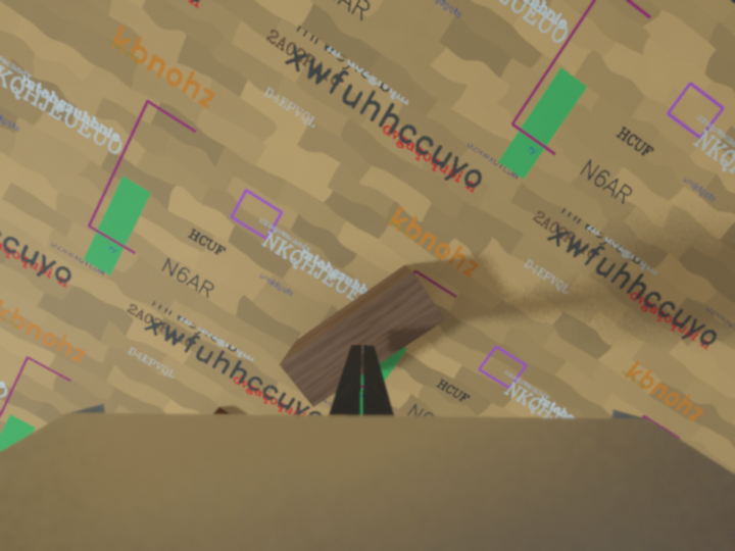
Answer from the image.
<question>Give the straight-line distance between the spot at pixel (419, 1) and the tool tip. Tell me briefly.</question>
<answer>Something like 20 cm.</answer>
<question>I'm trying to aim at the block at pixel (363, 326) — tell me the sideways and up/down shift. Tell me briefly.</question>
<answer>That's 0 cm right and 1 cm up.</answer>
<question>How far forward is the spot at pixel (185, 1), measured from the fingertips along where the gripper points? Tell me briefly.</question>
<answer>Still 5 cm.</answer>
<question>How far must the jaws travel forward to reach the level of the spot at pixel (489, 309)? Tell me briefly.</question>
<answer>5 cm more.</answer>
<question>Looking down from my wrist, is the spot at pixel (489, 309) off to my left?</question>
<answer>No</answer>
<question>Guess how far the block at pixel (363, 326) is from the lens. Tell me briefly.</question>
<answer>The camera is 15 cm from the block at pixel (363, 326).</answer>
<question>am i left of the spot at pixel (185, 1)</question>
<answer>No</answer>
